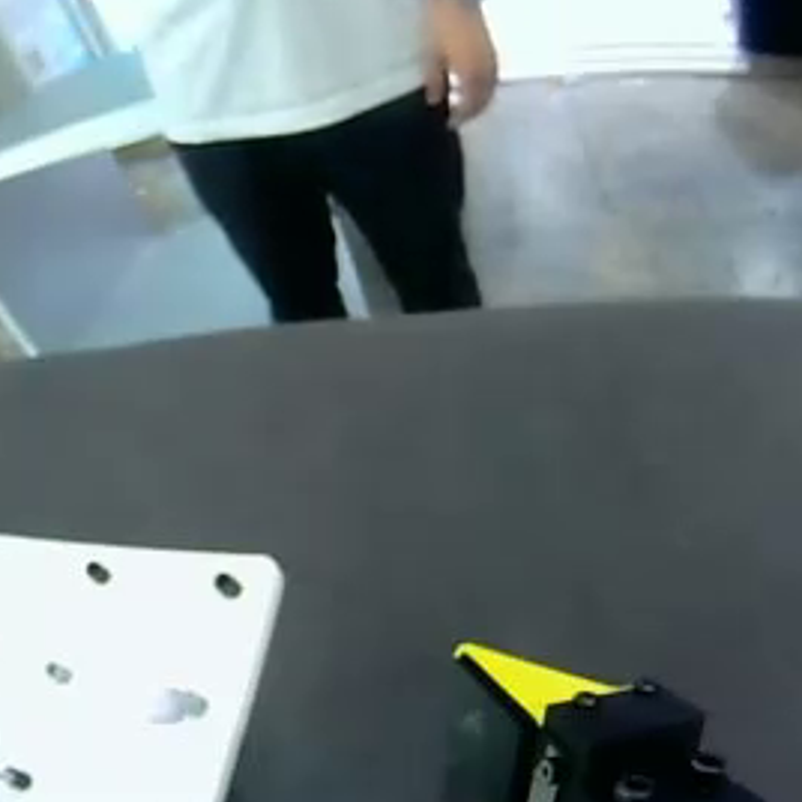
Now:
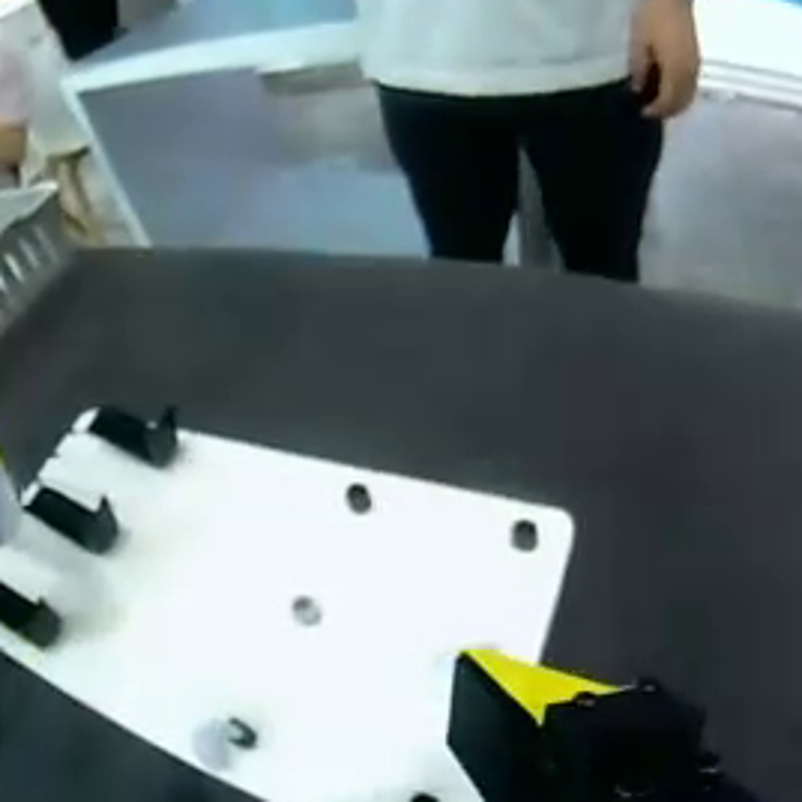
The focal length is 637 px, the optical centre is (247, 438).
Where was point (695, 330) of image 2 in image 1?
[425, 350]
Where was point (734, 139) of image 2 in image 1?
[586, 118]
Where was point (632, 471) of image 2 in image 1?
[344, 506]
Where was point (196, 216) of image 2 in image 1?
[66, 306]
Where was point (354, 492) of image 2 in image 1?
[92, 567]
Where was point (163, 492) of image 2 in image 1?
out of view
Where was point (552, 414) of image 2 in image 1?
[271, 466]
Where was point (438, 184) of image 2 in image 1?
[257, 230]
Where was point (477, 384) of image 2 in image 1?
[208, 450]
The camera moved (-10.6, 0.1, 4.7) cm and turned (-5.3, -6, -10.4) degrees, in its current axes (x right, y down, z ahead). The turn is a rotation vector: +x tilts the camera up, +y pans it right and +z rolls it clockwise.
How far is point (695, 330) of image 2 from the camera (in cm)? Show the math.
Match in image 1: (425, 350)
Lens distortion: too large to triangulate
Depth by eye ≈ 29.4 cm
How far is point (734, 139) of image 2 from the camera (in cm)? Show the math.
Match in image 1: (586, 118)
Lens distortion: too large to triangulate
Depth by eye ≈ 155.9 cm
